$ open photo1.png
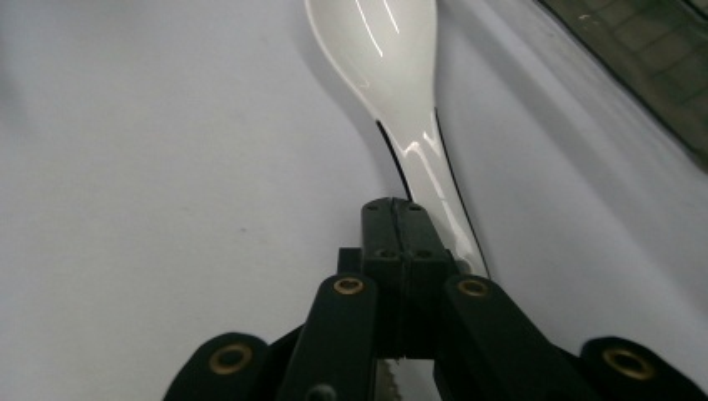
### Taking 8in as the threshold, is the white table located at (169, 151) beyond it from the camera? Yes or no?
No.

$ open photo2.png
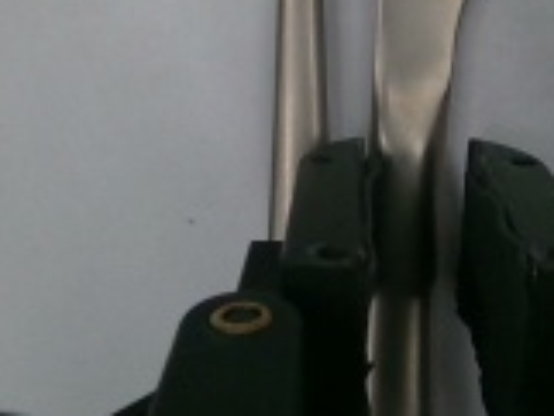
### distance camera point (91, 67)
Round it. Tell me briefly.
The depth is 5in.

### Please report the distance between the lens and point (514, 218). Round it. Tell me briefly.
Close to 3in.

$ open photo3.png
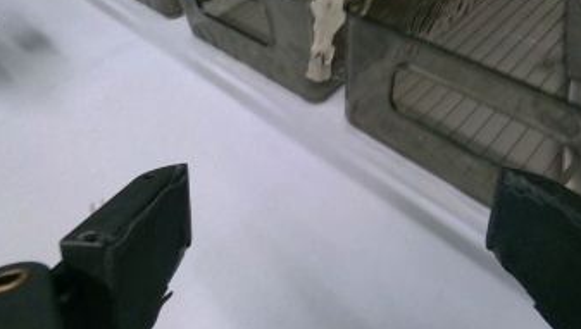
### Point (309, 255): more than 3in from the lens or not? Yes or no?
Yes.

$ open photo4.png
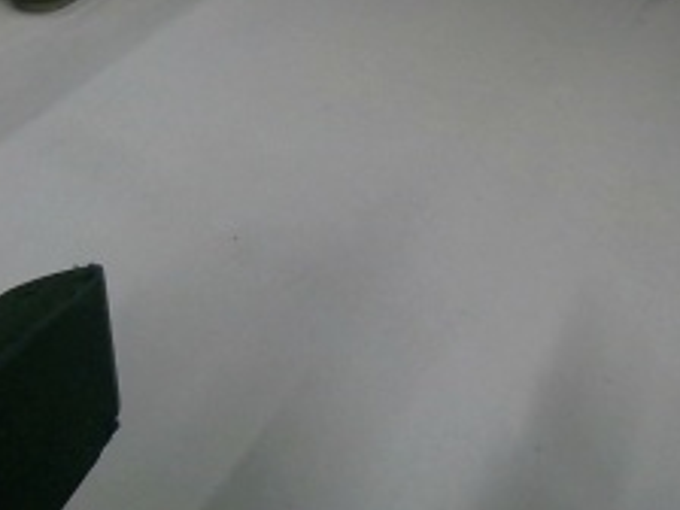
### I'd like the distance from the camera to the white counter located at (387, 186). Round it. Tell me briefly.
Close to 7in.

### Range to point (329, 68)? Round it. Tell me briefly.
Point (329, 68) sits about 8in away.

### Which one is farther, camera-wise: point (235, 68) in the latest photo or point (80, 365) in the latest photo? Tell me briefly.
Point (235, 68) in the latest photo is deeper.

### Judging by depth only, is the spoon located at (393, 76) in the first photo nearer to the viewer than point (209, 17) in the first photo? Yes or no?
Yes.

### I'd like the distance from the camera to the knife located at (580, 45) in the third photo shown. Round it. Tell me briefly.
Close to 10in.

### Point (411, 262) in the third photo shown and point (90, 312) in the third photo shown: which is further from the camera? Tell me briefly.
The more distant is point (411, 262) in the third photo shown.

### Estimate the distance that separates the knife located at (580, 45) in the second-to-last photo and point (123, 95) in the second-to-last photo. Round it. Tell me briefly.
Roughly 13in.

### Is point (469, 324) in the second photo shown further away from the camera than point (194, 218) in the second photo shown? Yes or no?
No.

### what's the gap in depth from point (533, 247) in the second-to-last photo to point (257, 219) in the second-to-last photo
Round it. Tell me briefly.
That's about 5in.

